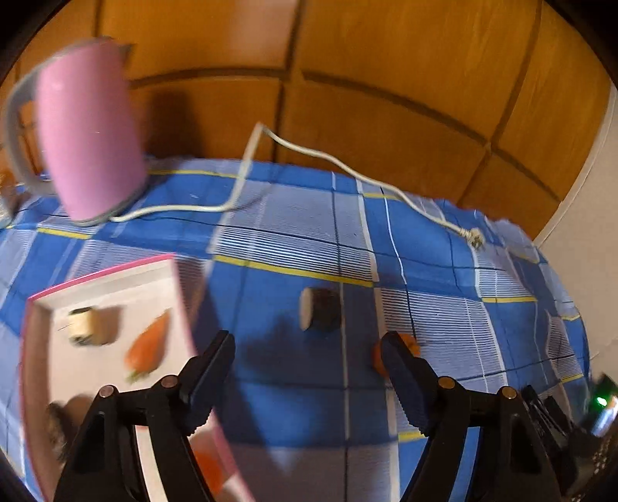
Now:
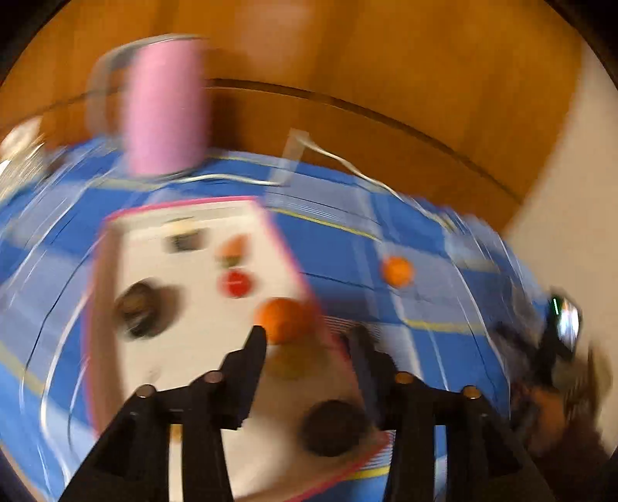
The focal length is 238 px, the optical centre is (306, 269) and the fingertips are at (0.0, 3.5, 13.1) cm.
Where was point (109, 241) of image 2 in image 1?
[31, 329]
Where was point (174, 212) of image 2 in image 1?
[84, 289]
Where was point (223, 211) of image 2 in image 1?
[138, 278]
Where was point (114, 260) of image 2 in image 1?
[39, 353]
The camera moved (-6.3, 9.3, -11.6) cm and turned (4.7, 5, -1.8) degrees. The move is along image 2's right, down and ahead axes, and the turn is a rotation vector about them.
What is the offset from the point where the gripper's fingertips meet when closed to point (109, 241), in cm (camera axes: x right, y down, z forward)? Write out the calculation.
Same point in image 1: (31, 329)
Lens distortion: too large to triangulate
Estimated depth ≈ 18.6 cm
Right of the camera ≈ -21.0 cm
Down from the camera ≈ -3.0 cm
Offset = (right, down, depth) − fingertips = (-21.0, -3.0, 18.6) − (0.0, 3.5, 13.1) = (-21.0, -6.5, 5.5) cm
Between the fingers? no
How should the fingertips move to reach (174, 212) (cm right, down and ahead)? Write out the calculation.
Same point in image 1: (84, 289)
Lens distortion: too large to triangulate
Estimated depth ≈ 24.4 cm
Right of the camera ≈ -15.7 cm
Down from the camera ≈ -6.7 cm
Offset = (right, down, depth) − fingertips = (-15.7, -6.7, 24.4) − (0.0, 3.5, 13.1) = (-15.7, -10.2, 11.3) cm
Between the fingers? no
